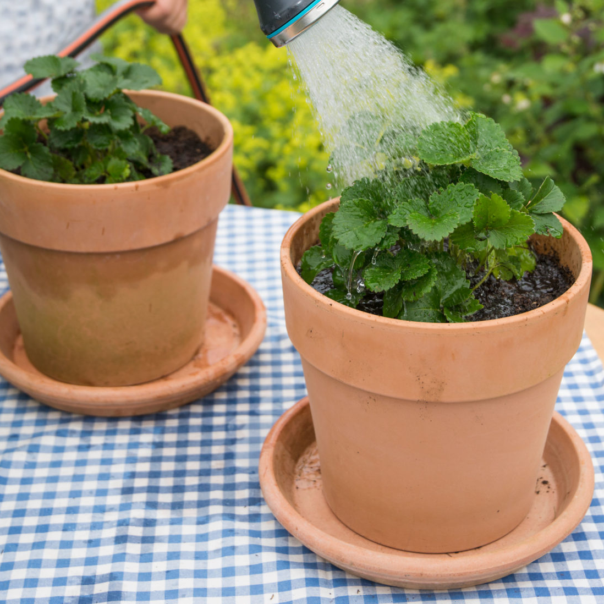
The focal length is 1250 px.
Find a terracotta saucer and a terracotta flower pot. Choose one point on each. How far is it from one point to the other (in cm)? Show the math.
Terracotta saucer: at (404, 565), depth ≈ 78.0 cm
Terracotta flower pot: at (432, 405), depth ≈ 76.8 cm
Offset across the image ≈ 10.4 cm
Depth offset = 78.0 - 76.8 = 1.2 cm
Total distance = √(offset across the image² + depth offset²) = √(10.4² + 1.2²) = 10.5 cm
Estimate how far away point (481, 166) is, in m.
0.807
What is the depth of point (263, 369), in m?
1.023
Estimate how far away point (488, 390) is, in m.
0.759
